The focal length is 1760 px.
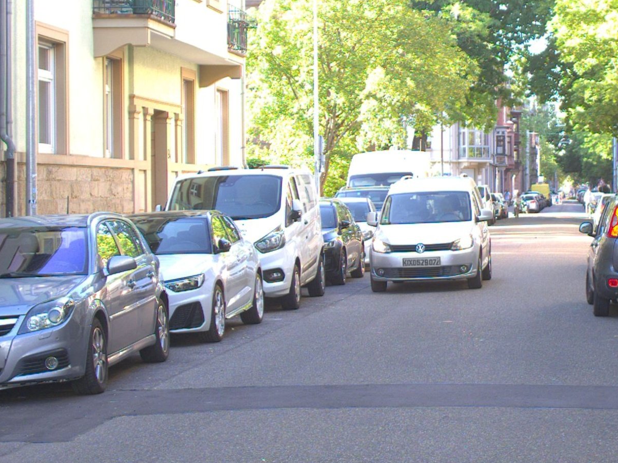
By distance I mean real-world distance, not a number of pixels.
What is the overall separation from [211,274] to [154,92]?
15463 mm

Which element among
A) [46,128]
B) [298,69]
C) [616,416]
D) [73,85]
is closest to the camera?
[616,416]

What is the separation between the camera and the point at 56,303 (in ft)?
43.6

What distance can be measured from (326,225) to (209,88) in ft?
45.6

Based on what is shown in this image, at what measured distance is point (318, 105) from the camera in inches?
2528

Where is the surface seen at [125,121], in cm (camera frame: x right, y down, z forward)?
(-340, -202, 3265)

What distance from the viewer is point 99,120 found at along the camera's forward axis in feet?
99.1

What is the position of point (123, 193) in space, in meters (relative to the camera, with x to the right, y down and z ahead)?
(-3.30, -0.66, 31.53)

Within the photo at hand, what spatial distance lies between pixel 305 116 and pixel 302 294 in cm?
4223

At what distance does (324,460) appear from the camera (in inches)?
394

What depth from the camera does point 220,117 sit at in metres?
40.0

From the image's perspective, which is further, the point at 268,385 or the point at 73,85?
the point at 73,85

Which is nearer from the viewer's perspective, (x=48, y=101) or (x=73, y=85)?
(x=48, y=101)

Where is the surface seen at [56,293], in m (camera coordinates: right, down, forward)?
(-1.94, 0.47, 13.60)

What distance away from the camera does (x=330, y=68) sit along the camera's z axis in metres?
56.4

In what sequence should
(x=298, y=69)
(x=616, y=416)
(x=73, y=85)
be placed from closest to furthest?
(x=616, y=416) < (x=73, y=85) < (x=298, y=69)

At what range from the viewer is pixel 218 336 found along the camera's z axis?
18710 millimetres

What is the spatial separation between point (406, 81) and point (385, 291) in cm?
3228

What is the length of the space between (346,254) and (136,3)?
6685 mm

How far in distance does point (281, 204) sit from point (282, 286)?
4.55 feet

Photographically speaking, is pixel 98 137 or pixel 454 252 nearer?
pixel 454 252

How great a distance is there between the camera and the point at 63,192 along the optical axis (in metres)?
27.9

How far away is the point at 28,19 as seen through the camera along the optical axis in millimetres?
26191
